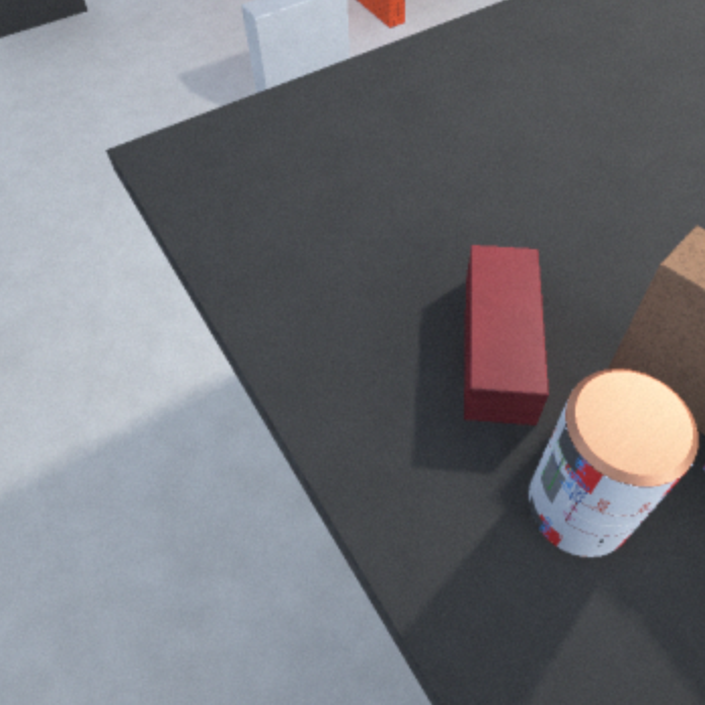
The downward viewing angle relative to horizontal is 58°.
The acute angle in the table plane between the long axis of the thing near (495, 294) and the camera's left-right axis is 84°.
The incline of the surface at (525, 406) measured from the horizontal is 90°.
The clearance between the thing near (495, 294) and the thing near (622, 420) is 0.028 m.
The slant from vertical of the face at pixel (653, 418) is 90°.
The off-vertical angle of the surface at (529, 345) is 90°.
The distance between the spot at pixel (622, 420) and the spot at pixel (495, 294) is 0.164 m.
